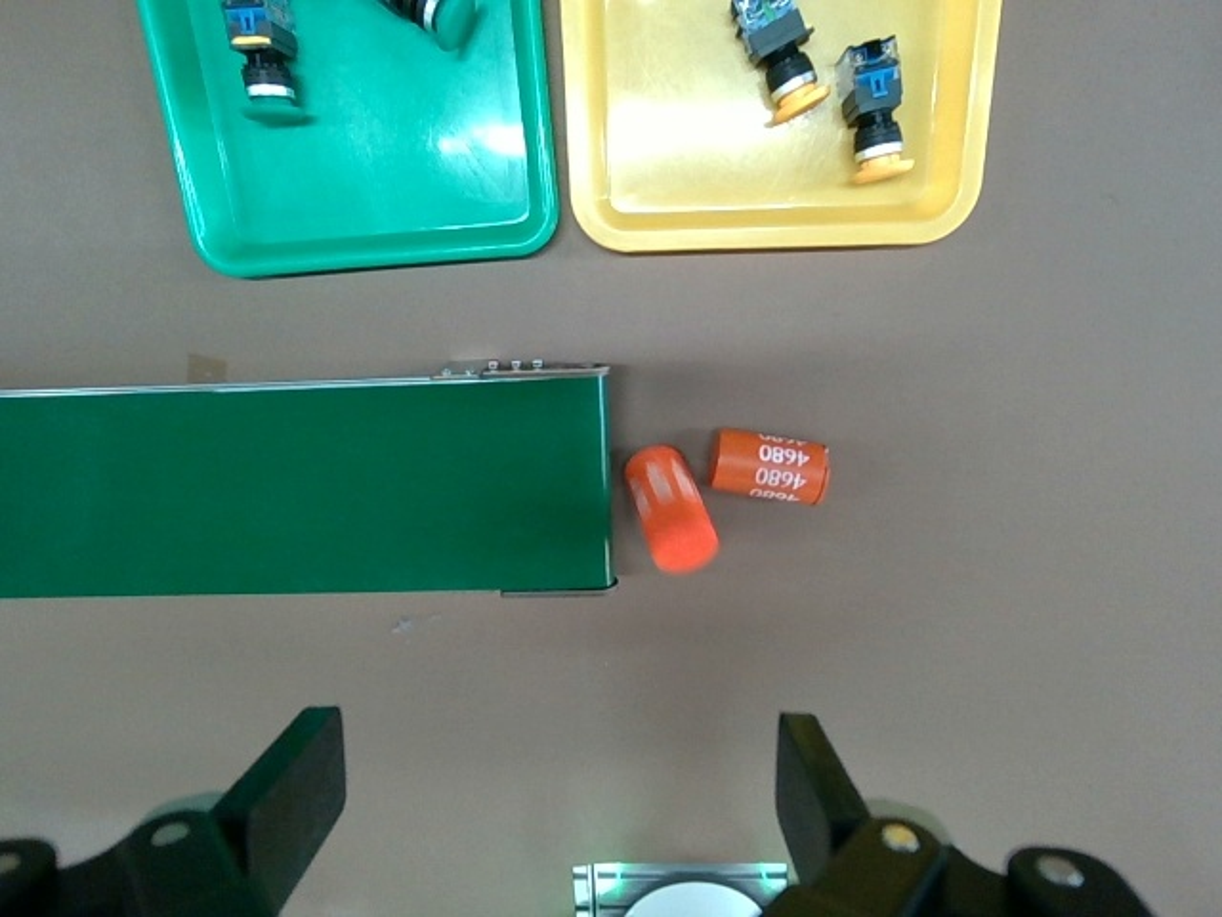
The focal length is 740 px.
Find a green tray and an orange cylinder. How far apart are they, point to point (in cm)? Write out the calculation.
Green tray: at (422, 163), depth ≈ 50.3 cm
Orange cylinder: at (760, 467), depth ≈ 52.0 cm
Difference in the image plane ≈ 31.3 cm
Depth difference = 52.0 - 50.3 = 1.7 cm
Distance = √(difference in the image plane² + depth difference²) = √(31.3² + 1.7²) = 31.3 cm
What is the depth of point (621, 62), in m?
0.479
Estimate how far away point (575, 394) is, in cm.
48.0
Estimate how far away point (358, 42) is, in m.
0.483
